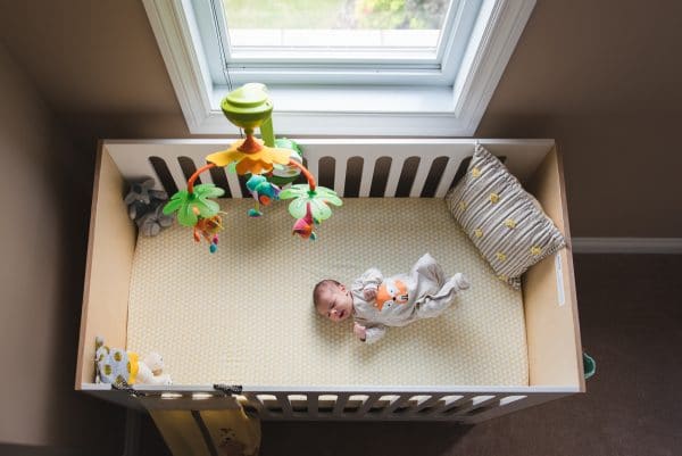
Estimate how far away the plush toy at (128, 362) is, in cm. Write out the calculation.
Edges: (94, 371), (170, 375)
Real size ≈ 19.2 cm
Size in pixels = √((170 - 94)² + (375 - 371)²) = 76 px
Focal length ≈ 600 px
Depth = focal length × real size / size in pixels = 600 × 19.2 / 76 = 151.6 cm
